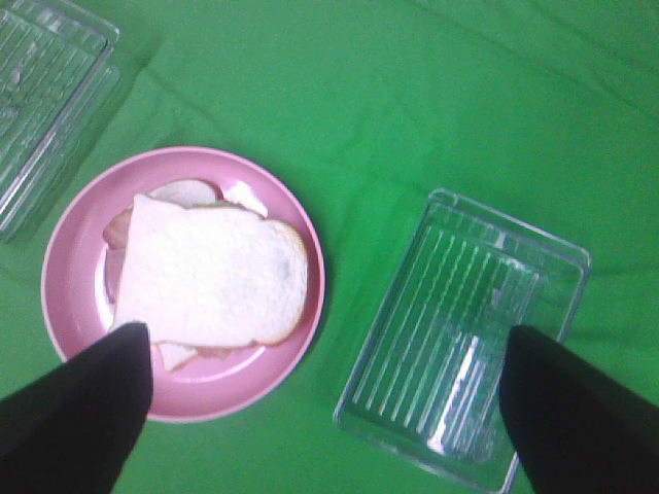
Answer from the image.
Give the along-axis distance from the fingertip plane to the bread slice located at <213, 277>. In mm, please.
223 millimeters
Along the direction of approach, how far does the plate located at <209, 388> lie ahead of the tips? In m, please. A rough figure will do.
0.23 meters
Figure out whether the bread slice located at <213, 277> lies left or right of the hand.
left
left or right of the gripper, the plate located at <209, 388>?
left
